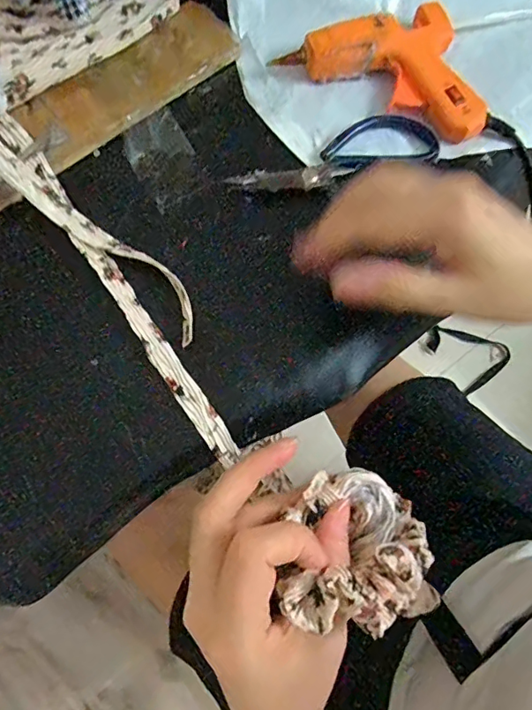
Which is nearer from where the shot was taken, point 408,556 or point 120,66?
point 408,556

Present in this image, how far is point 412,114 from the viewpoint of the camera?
37.3 centimetres

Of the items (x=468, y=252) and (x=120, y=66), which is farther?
(x=120, y=66)

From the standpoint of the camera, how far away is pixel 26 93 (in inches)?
13.64

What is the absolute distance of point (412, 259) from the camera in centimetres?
24.5

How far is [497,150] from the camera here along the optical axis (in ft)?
1.223

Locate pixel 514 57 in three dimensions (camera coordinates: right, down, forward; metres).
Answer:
(0.199, -0.238, 0.395)

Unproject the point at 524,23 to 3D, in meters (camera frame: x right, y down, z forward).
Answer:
(0.206, -0.264, 0.394)

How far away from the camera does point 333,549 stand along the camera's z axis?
9.15 inches

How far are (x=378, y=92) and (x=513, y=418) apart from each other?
95.0cm

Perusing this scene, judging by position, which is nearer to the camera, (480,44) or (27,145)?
(27,145)

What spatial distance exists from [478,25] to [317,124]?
6.34 inches

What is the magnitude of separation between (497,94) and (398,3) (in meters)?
0.110

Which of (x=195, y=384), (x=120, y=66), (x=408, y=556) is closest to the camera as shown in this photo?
(x=408, y=556)

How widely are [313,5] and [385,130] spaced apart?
0.119 metres

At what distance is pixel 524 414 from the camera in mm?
1106

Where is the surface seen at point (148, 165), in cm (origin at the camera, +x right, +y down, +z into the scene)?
(-8.5, -13.7, 35.8)

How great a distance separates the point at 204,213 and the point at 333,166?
10.0 centimetres

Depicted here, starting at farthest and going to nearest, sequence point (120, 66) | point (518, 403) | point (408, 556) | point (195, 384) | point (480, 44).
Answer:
point (518, 403) > point (480, 44) > point (120, 66) > point (195, 384) > point (408, 556)

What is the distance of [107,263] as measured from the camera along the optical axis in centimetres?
33.4

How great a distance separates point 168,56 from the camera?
0.372 meters

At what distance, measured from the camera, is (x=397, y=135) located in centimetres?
37.2

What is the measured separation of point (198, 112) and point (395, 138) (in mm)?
149
